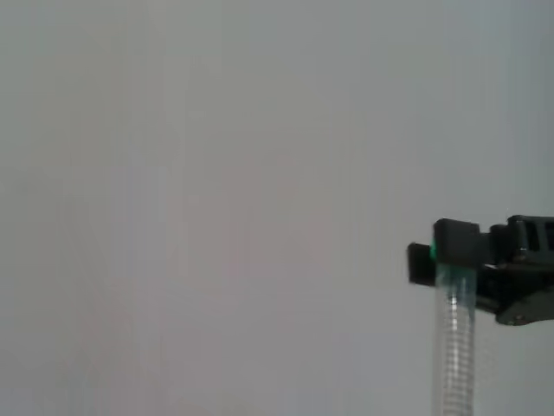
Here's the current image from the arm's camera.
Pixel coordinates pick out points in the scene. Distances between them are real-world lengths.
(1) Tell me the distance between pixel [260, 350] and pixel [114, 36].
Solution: 25.7 cm
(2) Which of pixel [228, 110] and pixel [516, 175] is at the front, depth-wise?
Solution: Pixel [228, 110]
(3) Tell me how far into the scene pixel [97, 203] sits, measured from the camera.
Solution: 36.8 cm
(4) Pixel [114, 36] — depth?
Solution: 39.0 cm
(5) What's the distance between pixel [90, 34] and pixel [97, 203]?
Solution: 12.3 cm
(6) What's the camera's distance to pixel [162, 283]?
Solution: 37.7 cm
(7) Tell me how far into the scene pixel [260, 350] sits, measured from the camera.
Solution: 40.0 cm
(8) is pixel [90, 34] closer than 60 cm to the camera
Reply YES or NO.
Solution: YES
